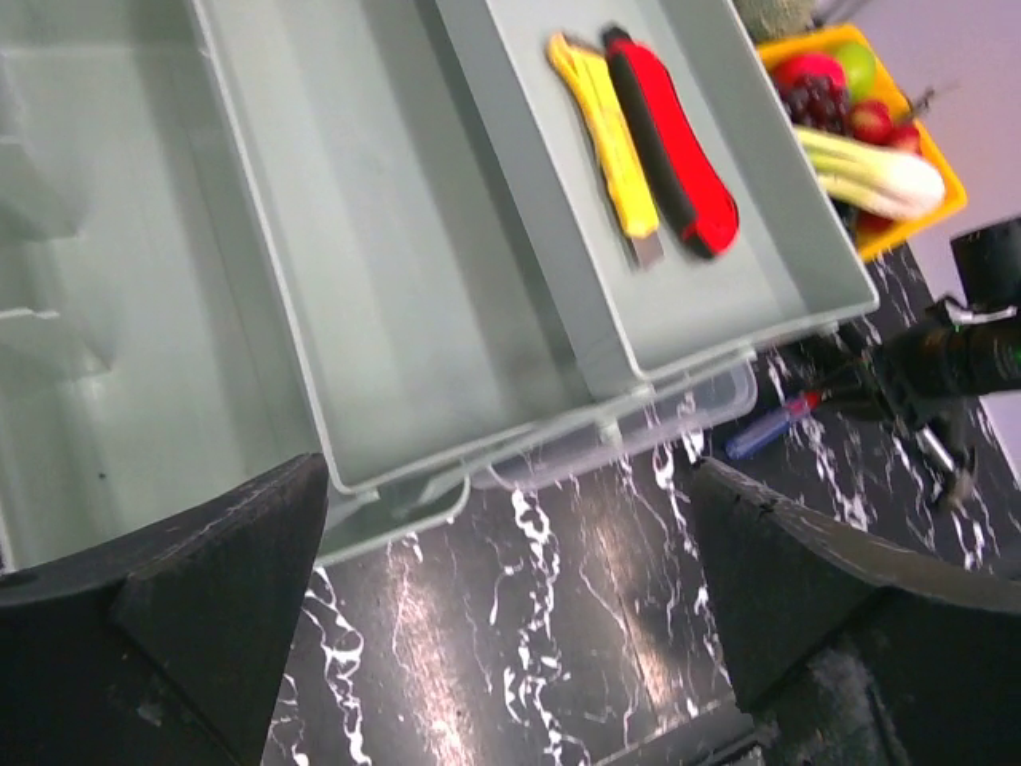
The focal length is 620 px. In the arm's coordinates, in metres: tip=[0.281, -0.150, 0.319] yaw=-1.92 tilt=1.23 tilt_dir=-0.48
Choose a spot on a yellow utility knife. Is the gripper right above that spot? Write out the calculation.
Yellow utility knife: pixel (583, 67)
Going straight down, the gripper lands at: (377, 543)
Offset right in the image ≈ 0.077 m
Offset up in the image ≈ 0.255 m
Image right, in the arm's axes = (cos(yaw), sin(yaw)) = (cos(-1.92), sin(-1.92)) = (-0.342, -0.940)
Image up, in the arm's axes = (-sin(yaw), cos(yaw)) = (0.940, -0.342)
Move = offset right × image right + offset up × image up = 0.077 × (-0.342, -0.940) + 0.255 × (0.940, -0.342) = (0.213, -0.160) m
Target = tip + move = (0.281, -0.150) + (0.213, -0.160) = (0.494, -0.310) m
Distance to move = √(0.213² + (-0.160)²) = 0.266 m
Lined up (within 0.02 m)? 0.266 ≥ 0.02, so no
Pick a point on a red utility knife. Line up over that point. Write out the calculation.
Red utility knife: pixel (696, 203)
Going straight down, the gripper lands at: (377, 543)
Offset right in the image ≈ 0.139 m
Offset up in the image ≈ 0.175 m
Image right, in the arm's axes = (cos(yaw), sin(yaw)) = (cos(-1.92), sin(-1.92)) = (-0.342, -0.940)
Image up, in the arm's axes = (-sin(yaw), cos(yaw)) = (0.940, -0.342)
Move = offset right × image right + offset up × image up = 0.139 × (-0.342, -0.940) + 0.175 × (0.940, -0.342) = (0.117, -0.191) m
Target = tip + move = (0.281, -0.150) + (0.117, -0.191) = (0.398, -0.341) m
Distance to move = √(0.117² + (-0.191)²) = 0.224 m
Lined up before the move (within 0.02 m)? 0.224 ≥ 0.02, so no
